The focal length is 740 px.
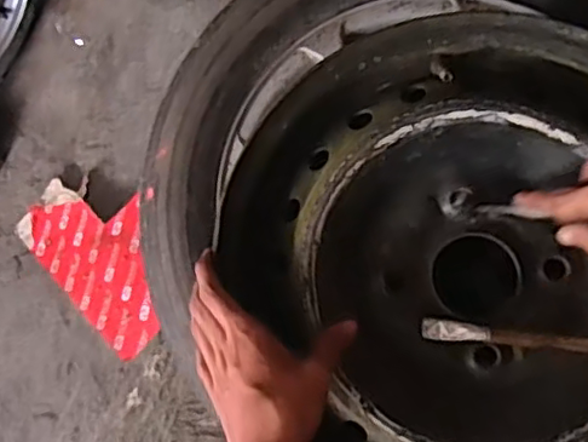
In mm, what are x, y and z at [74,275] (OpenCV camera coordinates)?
(-422, 104, 1411)

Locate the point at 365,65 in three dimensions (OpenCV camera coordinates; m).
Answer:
(0.055, -0.119, 0.566)

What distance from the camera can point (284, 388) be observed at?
1.604 feet

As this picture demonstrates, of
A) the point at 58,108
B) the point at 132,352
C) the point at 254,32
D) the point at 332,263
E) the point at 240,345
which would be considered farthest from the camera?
the point at 58,108

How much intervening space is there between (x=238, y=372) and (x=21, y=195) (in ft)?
3.628

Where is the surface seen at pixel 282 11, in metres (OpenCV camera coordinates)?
(-0.011, -0.206, 0.714)

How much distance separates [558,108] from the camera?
575 millimetres

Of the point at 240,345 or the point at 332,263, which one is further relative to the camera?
the point at 332,263

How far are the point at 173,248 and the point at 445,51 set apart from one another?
1.051ft

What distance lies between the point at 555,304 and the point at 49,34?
4.100 ft

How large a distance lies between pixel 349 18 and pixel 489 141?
23.6cm

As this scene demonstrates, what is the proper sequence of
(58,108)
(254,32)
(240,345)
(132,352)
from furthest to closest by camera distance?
(58,108), (132,352), (254,32), (240,345)

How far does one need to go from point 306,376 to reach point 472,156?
201mm

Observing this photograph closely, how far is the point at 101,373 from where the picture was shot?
4.624ft

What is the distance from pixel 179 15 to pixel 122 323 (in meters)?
0.624

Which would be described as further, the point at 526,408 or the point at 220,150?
the point at 220,150

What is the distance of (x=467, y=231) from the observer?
0.560 meters

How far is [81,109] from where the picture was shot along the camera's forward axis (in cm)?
150.9

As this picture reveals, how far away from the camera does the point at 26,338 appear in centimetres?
144.7

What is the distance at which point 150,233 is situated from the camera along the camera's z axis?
2.442ft

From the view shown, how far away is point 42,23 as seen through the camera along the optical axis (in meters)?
1.489

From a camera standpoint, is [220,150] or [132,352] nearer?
[220,150]

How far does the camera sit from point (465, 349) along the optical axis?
563mm
